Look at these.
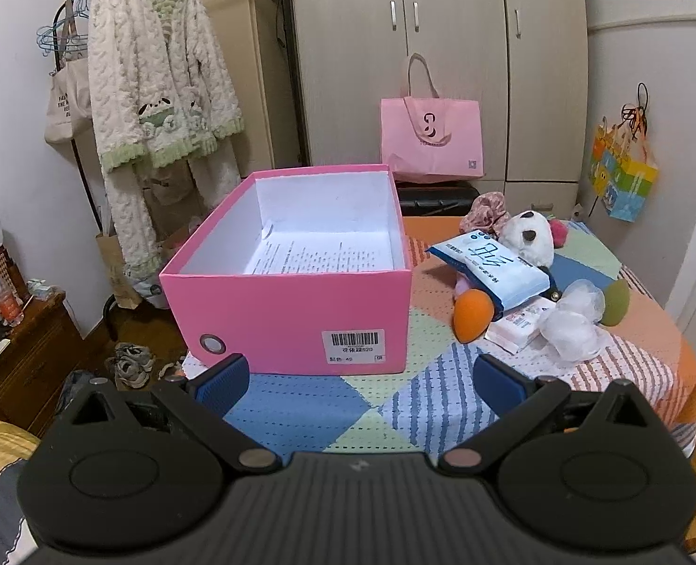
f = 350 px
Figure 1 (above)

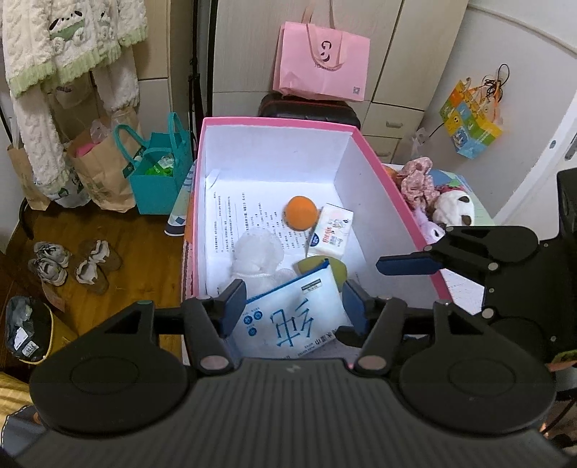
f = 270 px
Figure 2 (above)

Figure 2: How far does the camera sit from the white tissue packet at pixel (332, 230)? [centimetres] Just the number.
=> 33.2
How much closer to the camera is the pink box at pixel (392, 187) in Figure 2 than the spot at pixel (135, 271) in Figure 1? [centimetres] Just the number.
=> 63.6
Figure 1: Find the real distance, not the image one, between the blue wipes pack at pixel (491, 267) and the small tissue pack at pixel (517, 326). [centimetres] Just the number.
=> 6.7
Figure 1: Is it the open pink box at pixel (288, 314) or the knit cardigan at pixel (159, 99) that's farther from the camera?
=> knit cardigan
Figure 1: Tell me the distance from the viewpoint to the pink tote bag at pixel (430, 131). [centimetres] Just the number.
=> 97.7
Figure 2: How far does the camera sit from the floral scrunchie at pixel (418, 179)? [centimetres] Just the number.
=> 40.4
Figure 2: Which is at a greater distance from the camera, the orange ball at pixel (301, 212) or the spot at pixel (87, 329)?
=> spot at pixel (87, 329)
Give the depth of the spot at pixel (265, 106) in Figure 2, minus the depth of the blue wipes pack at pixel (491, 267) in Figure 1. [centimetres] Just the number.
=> 53.5
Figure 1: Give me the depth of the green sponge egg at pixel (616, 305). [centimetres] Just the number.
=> 30.2
